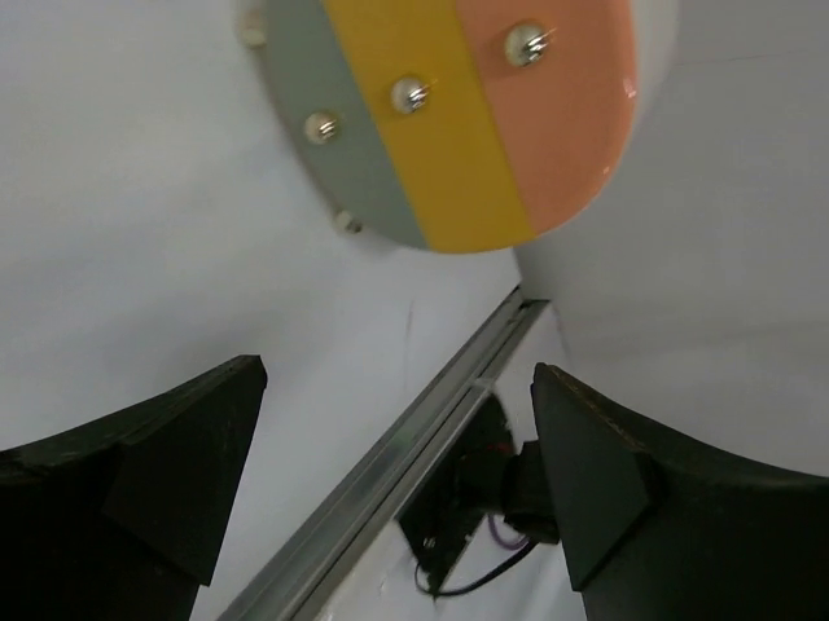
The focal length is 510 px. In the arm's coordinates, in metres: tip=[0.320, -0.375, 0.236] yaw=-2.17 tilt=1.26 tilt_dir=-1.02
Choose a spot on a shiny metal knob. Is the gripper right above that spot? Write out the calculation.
Shiny metal knob: at (527, 39)
Going straight down, the gripper lands at: (100, 383)
Offset right in the image ≈ 0.098 m
Offset up in the image ≈ 0.171 m
Image right, in the arm's axes = (cos(yaw), sin(yaw)) = (cos(-2.17), sin(-2.17)) = (-0.564, -0.826)
Image up, in the arm's axes = (-sin(yaw), cos(yaw)) = (0.826, -0.564)
Move = offset right × image right + offset up × image up = 0.098 × (-0.564, -0.826) + 0.171 × (0.826, -0.564) = (0.086, -0.177) m
Target = tip + move = (0.320, -0.375) + (0.086, -0.177) = (0.406, -0.552) m
Length of the move = √(0.086² + (-0.177)²) = 0.197 m
Lined up (within 0.02 m)? 0.197 ≥ 0.02, so no
